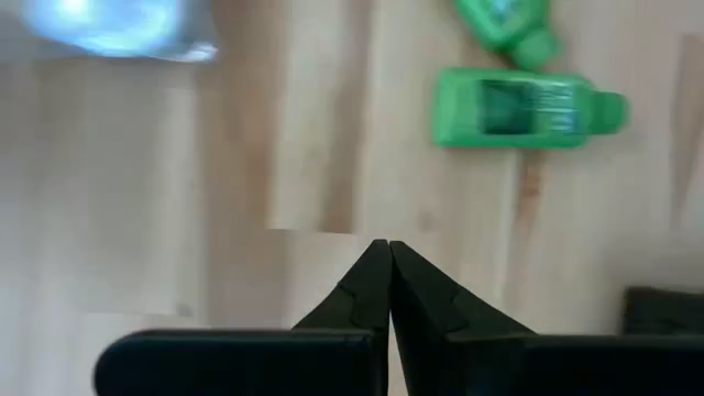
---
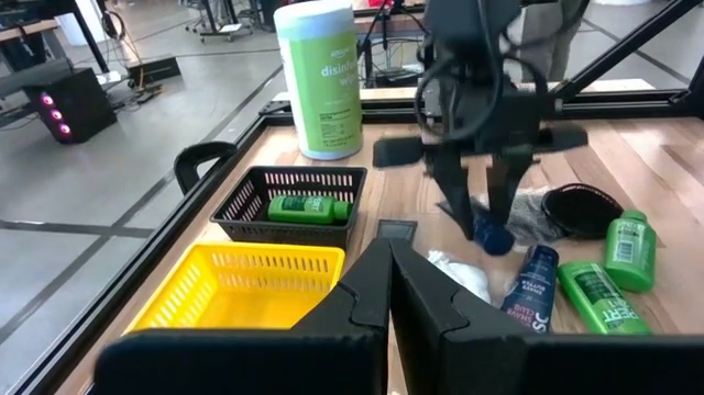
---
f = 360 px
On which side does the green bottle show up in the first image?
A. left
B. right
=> B. right
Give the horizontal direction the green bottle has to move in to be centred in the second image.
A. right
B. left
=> B. left
